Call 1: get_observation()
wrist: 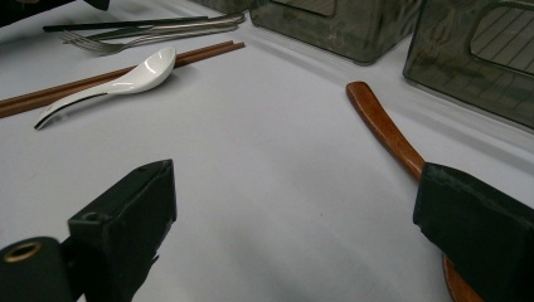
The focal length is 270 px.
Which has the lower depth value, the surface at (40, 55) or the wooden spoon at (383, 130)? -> the wooden spoon at (383, 130)
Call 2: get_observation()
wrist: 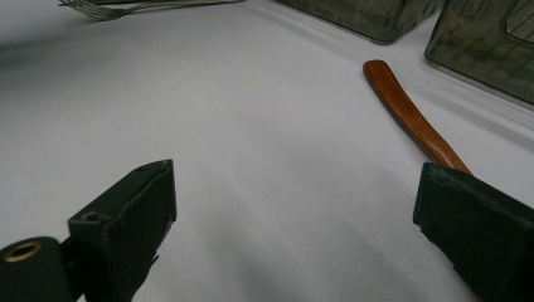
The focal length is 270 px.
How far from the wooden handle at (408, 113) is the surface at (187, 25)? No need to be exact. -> approx. 21 cm
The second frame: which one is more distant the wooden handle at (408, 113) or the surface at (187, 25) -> the surface at (187, 25)
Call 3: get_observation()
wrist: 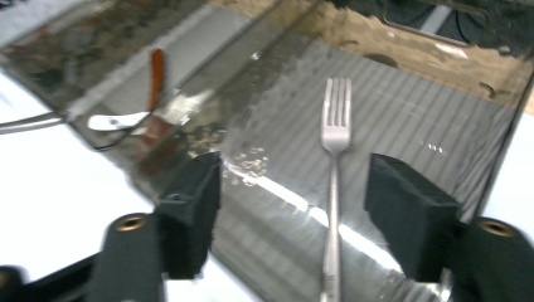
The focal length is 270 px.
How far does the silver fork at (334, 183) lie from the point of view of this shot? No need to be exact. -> approx. 21 cm
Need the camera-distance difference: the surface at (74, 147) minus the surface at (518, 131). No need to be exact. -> approx. 6 cm
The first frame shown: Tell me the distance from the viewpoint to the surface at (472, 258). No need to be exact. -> approx. 7 cm
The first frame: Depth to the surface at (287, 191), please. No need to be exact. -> approx. 16 cm
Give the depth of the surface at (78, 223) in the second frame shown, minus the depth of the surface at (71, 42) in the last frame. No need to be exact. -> -24 cm
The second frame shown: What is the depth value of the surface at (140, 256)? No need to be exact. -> approx. 7 cm
